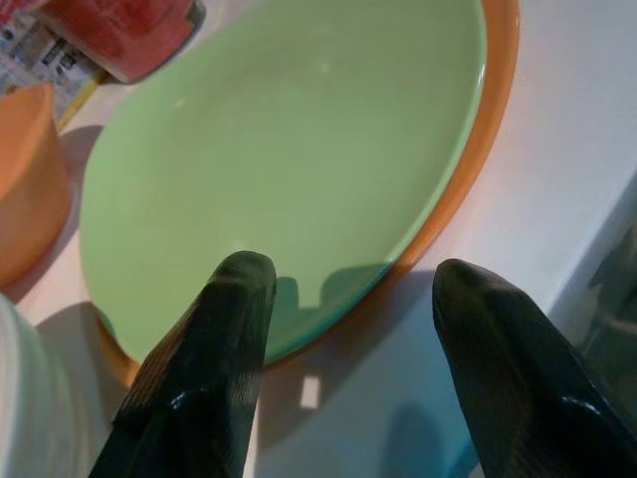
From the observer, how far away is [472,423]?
0.083 m

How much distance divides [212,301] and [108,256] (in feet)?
0.478

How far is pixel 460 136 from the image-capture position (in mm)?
131

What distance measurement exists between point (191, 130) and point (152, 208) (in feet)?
0.173

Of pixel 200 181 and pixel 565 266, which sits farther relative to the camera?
pixel 200 181

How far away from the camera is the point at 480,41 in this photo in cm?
13.8

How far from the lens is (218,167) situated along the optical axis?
20.0cm

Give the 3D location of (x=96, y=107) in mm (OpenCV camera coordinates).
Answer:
(-213, -126, 383)

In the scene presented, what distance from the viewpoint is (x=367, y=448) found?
4.94 inches

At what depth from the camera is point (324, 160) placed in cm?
16.1

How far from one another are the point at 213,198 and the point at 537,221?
13.6 cm

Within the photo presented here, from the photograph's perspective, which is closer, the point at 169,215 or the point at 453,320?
the point at 453,320

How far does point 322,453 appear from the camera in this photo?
0.131 m

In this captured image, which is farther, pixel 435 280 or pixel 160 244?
pixel 160 244

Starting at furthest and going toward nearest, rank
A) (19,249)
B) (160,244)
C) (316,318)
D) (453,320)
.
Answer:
1. (19,249)
2. (160,244)
3. (316,318)
4. (453,320)

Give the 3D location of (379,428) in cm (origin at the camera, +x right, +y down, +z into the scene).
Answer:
(1.9, 5.9, 12.6)

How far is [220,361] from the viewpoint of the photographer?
6.3 cm

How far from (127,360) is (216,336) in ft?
0.378

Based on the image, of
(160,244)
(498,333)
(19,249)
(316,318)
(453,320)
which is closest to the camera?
(498,333)

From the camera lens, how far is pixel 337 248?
0.455 ft

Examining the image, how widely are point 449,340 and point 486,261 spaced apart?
0.046 metres

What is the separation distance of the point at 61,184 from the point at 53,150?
21 millimetres

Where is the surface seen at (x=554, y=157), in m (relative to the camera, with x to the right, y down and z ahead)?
(0.080, -0.028, 0.136)
